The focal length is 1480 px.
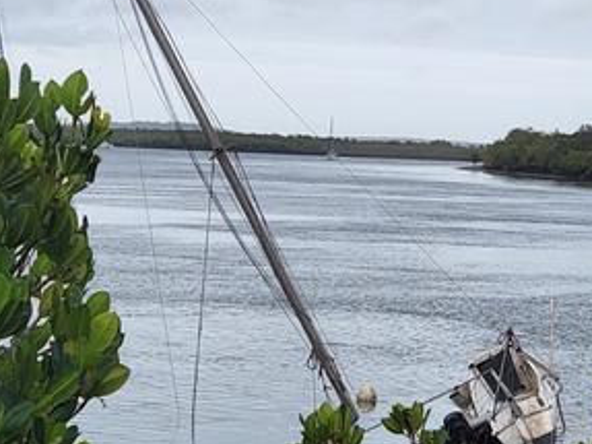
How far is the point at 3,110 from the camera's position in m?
4.22

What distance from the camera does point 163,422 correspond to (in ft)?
115

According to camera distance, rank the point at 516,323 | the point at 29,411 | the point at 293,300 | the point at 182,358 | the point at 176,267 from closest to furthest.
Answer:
the point at 29,411 → the point at 293,300 → the point at 182,358 → the point at 516,323 → the point at 176,267

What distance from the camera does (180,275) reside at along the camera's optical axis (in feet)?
214

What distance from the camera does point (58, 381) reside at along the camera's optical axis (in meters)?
3.80

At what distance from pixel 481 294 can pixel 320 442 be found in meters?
57.1

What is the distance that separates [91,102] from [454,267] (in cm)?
7066

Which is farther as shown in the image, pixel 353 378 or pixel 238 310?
pixel 238 310

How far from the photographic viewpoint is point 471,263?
254 feet

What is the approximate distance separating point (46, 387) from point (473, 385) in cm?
3127

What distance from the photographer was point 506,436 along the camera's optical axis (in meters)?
31.9

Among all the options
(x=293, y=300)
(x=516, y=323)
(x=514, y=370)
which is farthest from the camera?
(x=516, y=323)

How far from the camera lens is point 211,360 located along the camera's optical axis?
43497 millimetres

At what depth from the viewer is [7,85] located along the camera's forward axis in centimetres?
425

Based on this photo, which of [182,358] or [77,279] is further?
[182,358]

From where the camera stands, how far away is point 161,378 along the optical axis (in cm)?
4048

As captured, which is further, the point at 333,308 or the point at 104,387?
the point at 333,308

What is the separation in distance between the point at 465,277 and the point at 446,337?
2013 centimetres

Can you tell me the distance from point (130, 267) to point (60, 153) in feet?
209

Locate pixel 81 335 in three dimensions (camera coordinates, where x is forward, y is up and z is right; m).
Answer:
(3.90, -0.30, -0.56)

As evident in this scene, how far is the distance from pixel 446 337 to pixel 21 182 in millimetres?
45555

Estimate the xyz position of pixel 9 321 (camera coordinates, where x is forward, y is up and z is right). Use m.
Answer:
(3.63, -0.24, -0.70)

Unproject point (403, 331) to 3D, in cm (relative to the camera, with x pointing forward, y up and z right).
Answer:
(5024, -372, 365)
